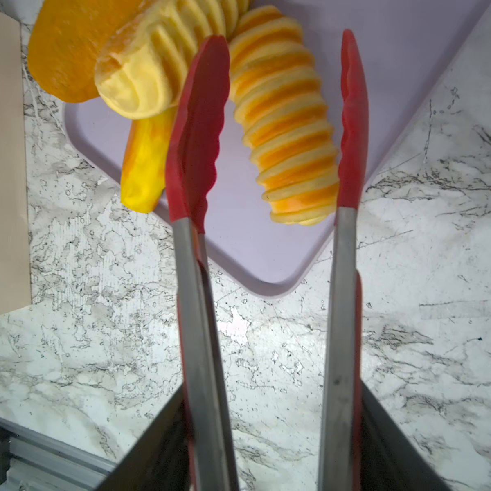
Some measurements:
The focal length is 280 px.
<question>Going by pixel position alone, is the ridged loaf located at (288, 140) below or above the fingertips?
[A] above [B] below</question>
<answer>[A]</answer>
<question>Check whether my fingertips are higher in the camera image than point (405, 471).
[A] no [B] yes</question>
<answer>[B]</answer>
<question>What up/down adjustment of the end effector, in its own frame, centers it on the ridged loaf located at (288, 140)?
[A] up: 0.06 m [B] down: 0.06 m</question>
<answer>[A]</answer>
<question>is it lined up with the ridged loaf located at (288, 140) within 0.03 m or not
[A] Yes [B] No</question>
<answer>[B]</answer>
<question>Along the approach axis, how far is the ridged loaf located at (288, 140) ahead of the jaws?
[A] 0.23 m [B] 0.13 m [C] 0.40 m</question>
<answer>[B]</answer>
